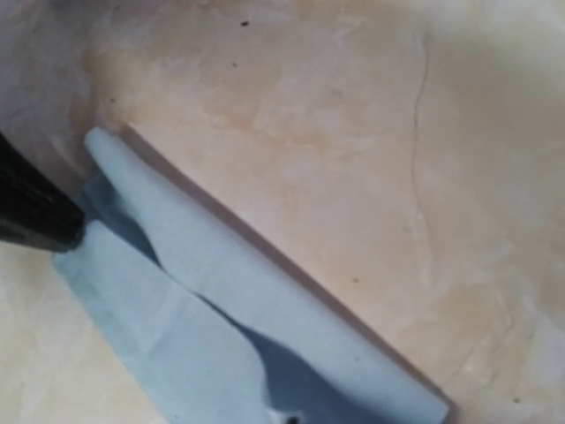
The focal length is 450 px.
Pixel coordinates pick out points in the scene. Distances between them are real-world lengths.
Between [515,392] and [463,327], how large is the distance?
2.1cm

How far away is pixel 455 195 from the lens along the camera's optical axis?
0.115 meters

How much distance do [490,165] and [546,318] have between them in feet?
0.138

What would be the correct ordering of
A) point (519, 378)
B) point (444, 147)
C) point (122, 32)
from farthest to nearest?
point (122, 32) > point (444, 147) > point (519, 378)

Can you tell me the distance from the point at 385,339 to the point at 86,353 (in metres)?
0.098

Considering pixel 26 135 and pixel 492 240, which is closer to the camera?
pixel 492 240

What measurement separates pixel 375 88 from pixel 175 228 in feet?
0.239

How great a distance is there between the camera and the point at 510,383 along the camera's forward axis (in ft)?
0.322

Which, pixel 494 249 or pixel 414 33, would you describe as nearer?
pixel 494 249

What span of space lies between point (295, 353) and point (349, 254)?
3.0 centimetres

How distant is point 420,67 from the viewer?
127 mm

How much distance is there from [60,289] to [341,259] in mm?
101

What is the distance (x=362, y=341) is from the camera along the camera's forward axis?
4.34 inches

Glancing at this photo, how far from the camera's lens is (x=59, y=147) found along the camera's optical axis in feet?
0.560

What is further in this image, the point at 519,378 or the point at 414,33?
the point at 414,33

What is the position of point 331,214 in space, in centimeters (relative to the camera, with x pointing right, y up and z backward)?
(1.5, -0.1, -12.5)

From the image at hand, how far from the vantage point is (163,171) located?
0.149 m

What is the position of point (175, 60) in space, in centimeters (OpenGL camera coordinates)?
(-3.8, 5.7, -16.1)

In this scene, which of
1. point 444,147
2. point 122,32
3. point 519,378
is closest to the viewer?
point 519,378

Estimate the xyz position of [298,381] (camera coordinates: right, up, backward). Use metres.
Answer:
(0.005, -0.041, -0.106)

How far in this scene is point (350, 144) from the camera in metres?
0.129

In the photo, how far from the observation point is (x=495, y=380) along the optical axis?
0.327ft

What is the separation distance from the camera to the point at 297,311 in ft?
0.378
